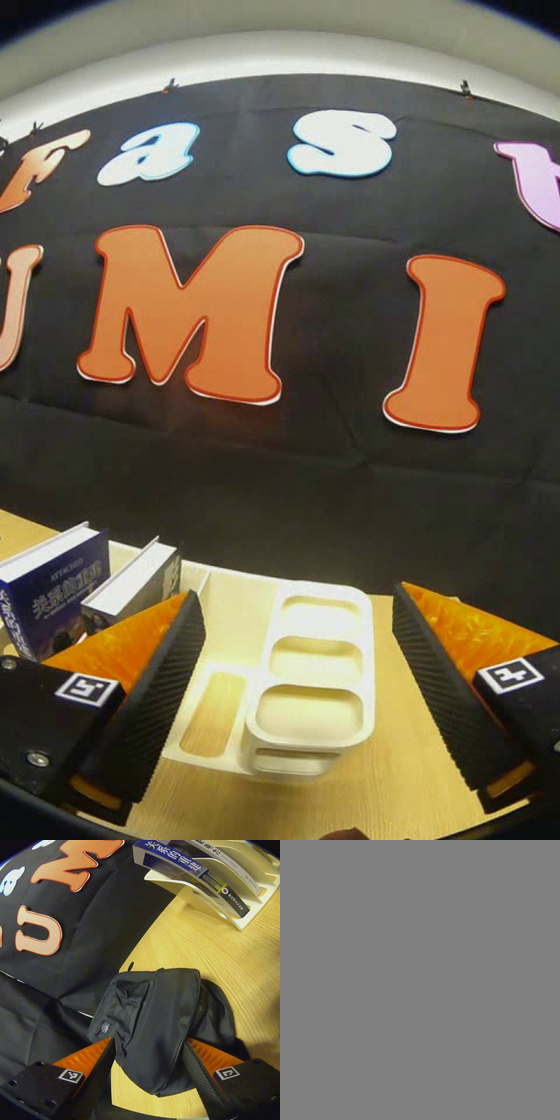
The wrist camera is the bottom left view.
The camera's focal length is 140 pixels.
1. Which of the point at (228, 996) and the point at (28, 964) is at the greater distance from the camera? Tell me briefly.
Probably the point at (28, 964).
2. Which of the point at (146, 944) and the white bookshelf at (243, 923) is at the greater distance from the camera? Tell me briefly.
Probably the point at (146, 944).
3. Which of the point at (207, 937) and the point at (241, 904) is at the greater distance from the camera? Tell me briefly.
Probably the point at (207, 937).
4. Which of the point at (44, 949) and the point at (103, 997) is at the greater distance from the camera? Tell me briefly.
Probably the point at (44, 949).
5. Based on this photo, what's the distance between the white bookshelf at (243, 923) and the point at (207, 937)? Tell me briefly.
Straight line: 10.2 centimetres.
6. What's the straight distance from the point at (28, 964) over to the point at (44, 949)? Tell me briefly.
Straight line: 20.4 centimetres.
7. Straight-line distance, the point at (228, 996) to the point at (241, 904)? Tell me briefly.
Close to 20.0 centimetres.
